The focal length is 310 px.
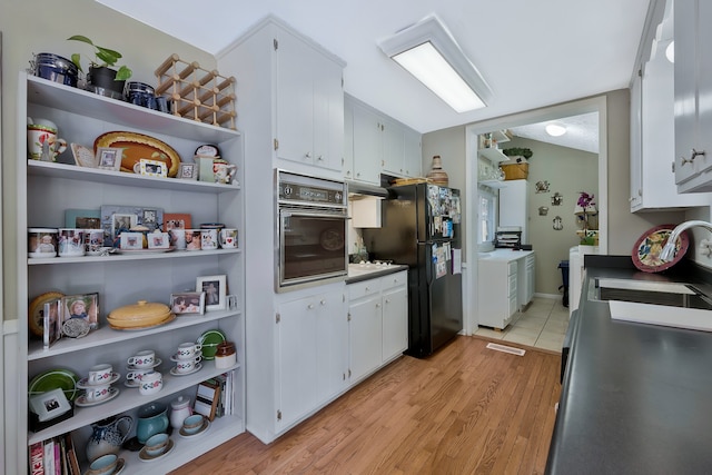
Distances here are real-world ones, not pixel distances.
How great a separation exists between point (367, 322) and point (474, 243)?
185 centimetres

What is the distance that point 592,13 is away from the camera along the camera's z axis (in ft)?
5.55

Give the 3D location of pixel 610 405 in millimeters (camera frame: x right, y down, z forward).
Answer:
(459, 303, 551)

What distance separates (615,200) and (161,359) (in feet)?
12.0

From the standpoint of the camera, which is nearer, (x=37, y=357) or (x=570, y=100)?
(x=37, y=357)

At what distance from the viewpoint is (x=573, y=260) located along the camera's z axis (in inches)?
130

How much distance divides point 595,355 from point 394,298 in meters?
1.97

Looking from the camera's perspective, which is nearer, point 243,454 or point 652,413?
point 652,413

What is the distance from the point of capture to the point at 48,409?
4.33 feet

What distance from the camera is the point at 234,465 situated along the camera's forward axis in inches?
63.8

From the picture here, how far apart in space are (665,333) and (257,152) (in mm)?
1939

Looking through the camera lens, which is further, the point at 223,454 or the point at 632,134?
the point at 632,134

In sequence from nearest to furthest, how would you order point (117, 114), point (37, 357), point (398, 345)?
point (37, 357) < point (117, 114) < point (398, 345)

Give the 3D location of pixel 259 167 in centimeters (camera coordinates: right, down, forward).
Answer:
(-56, -41, 179)

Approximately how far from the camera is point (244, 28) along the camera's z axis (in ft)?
5.87

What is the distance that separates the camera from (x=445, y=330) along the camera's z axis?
3137 millimetres

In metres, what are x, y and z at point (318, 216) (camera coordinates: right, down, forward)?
(-0.24, -0.14, 1.96)

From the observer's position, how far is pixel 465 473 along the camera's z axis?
1.57m

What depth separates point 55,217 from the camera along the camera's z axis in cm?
147

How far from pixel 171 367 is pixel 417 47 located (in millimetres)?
2470

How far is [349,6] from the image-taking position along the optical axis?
1617mm

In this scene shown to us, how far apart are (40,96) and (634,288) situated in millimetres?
3128

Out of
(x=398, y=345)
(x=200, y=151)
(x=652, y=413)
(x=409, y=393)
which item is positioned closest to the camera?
(x=652, y=413)
